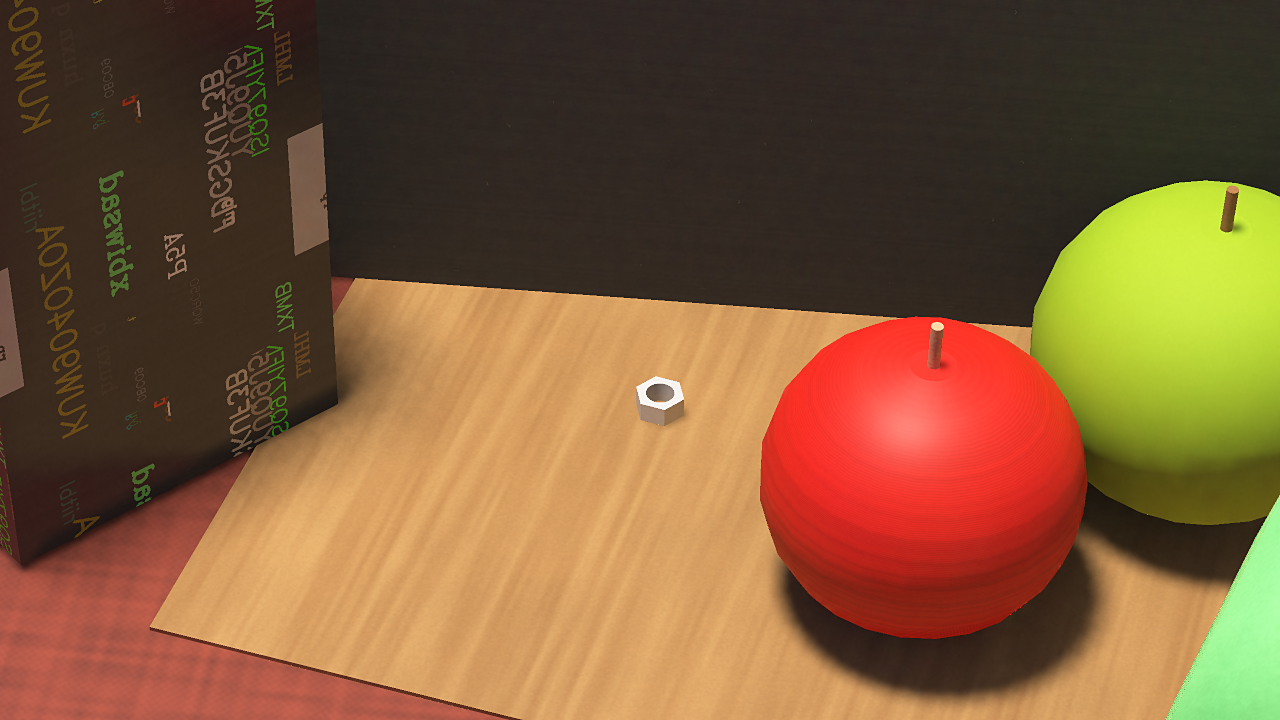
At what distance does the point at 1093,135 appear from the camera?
29.15 inches

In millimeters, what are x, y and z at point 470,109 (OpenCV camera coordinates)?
(-37, -55, 751)

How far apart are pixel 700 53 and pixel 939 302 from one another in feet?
0.281

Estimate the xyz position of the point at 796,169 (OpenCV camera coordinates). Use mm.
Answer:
(34, -42, 754)

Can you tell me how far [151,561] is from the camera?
71.9 cm

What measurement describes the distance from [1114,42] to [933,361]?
0.308 ft

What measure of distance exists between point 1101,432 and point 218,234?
184 mm

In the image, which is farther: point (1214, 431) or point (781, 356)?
point (781, 356)

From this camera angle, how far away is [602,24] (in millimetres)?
733

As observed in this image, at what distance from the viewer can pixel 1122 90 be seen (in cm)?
73.2

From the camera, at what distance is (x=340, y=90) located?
29.58 inches

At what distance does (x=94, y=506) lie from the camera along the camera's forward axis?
720 mm

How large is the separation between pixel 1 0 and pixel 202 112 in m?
0.060

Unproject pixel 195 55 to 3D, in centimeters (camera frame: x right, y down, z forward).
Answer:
(-8.7, -5.9, 66.8)

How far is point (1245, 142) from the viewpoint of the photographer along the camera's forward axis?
0.738 m

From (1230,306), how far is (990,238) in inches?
3.41

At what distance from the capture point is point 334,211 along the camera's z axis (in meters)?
0.774

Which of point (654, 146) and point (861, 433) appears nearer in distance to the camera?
point (861, 433)

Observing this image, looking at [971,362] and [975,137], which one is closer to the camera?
[971,362]

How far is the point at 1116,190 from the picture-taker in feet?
2.460

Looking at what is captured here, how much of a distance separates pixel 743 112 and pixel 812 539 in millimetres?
113
